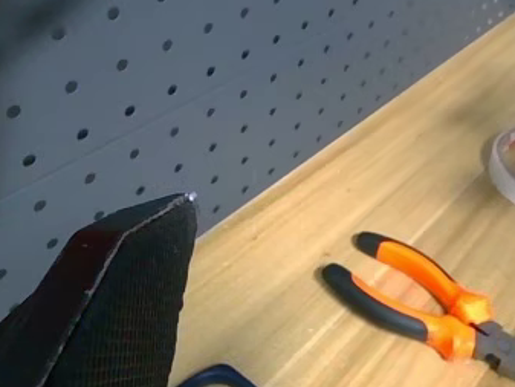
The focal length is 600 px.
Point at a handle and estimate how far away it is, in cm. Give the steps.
Pixel: (446, 334)
Edge pixels: (321, 275), (473, 349)
Apparent span = √((473 − 321)² + (349 − 275)²) = 169 px
True span ≈ 8.7 cm
Depth = focal length × true span ÷ apparent span = 600 × 8.7 ÷ 169 = 30.9 cm
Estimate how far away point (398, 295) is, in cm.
32.9
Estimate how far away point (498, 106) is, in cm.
47.9
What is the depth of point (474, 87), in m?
0.50
